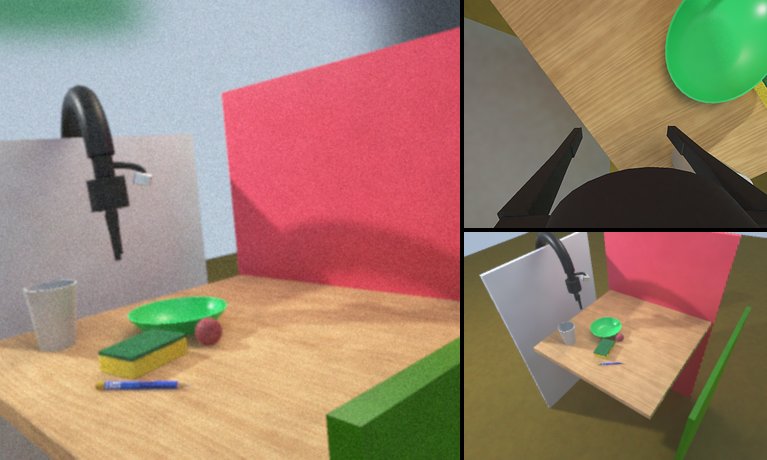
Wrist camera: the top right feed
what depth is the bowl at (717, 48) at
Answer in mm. Approx. 231 millimetres.
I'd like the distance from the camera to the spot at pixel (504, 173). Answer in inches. Approx. 9.8 inches.
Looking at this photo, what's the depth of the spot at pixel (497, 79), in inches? Approx. 14.1 inches.
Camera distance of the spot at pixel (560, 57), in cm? Approx. 23.4 centimetres.
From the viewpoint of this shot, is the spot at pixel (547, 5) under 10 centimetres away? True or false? False.
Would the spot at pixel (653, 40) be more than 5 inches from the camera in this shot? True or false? True.
